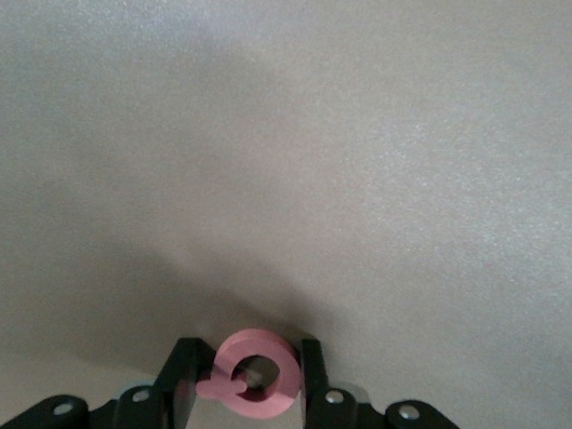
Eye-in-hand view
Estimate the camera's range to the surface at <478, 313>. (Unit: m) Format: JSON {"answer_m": 0.155}
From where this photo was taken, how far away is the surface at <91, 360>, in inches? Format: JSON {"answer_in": 6.1}
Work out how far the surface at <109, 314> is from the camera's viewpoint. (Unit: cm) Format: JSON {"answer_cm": 15.3}
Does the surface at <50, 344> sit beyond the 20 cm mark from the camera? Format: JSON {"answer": false}
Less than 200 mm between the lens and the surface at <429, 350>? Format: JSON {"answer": true}
